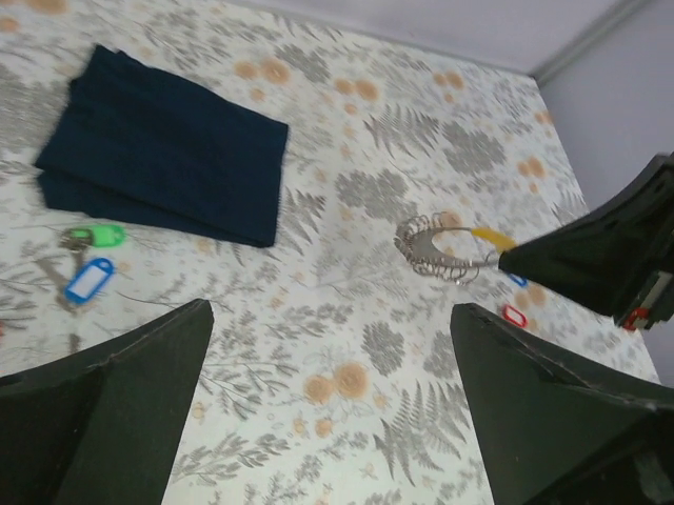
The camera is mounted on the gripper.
At which pixel can you see any keys, and how far away, in mm?
column 88, row 280, 362 mm

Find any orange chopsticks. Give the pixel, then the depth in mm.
I don't see any orange chopsticks in this image.

